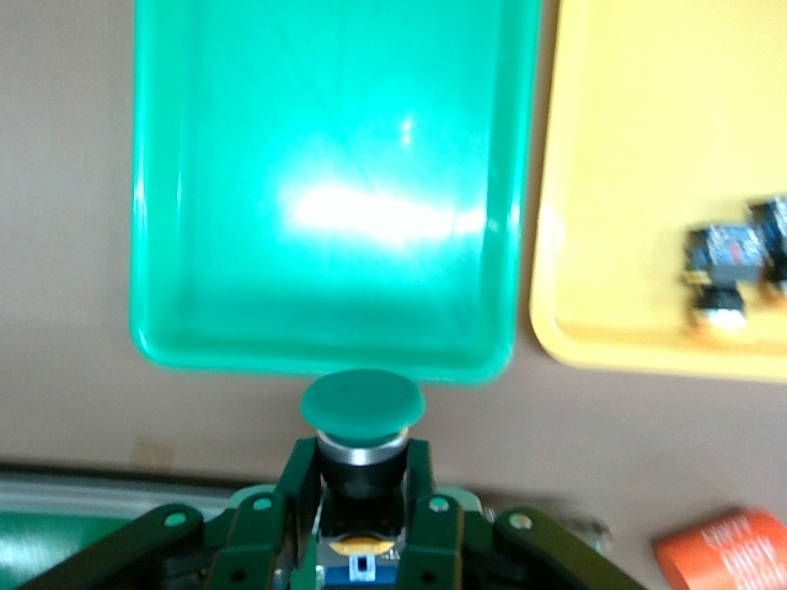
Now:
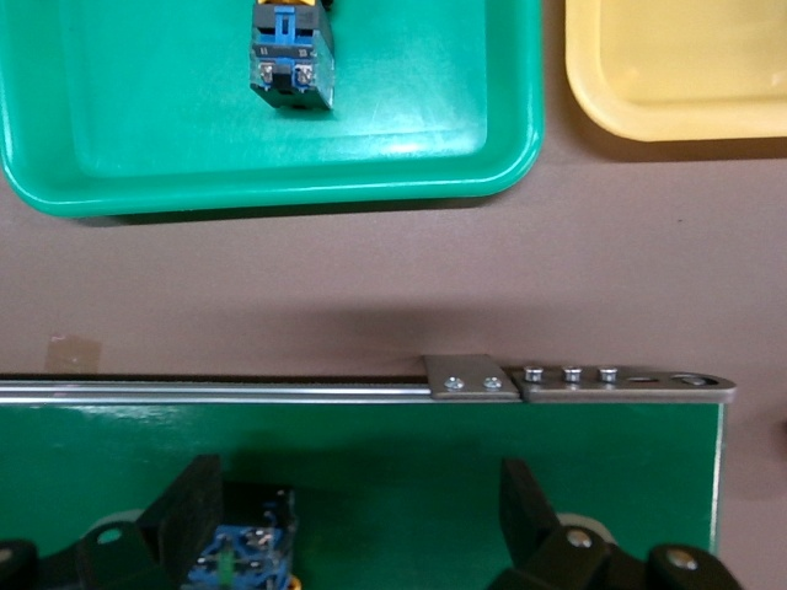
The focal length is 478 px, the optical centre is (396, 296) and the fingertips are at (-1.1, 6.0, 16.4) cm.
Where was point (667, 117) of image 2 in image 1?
[591, 353]
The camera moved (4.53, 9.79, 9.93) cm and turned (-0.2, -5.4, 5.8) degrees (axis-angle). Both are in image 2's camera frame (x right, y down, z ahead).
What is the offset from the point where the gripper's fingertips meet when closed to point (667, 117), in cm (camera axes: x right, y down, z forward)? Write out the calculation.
Same point in image 1: (591, 353)
Lens distortion: small
With the camera's turn undone = (591, 353) rotated by (0.2, 5.4, -5.8) degrees = (651, 331)
Disparity in y = 331 - 117 = 214 px
Pixels from centre = 331 - 296 = 35 px
Depth = (focal length * move down - pixels from centre * move ahead) / disparity = (478 * 9.79 - 35 * 9.93) / 214 = (4679.62 - 347.55) / 214 = 4332.07 / 214 = 20.2 cm
Right of the camera: about 11.6 cm
Down from the camera: about -7.7 cm
Offset = (right, down, depth) - fingertips = (11.6, -7.7, 20.2) - (-1.1, 6.0, 16.4) = (12.7, -13.7, 3.8) cm
Is that point where the fingertips would close? no
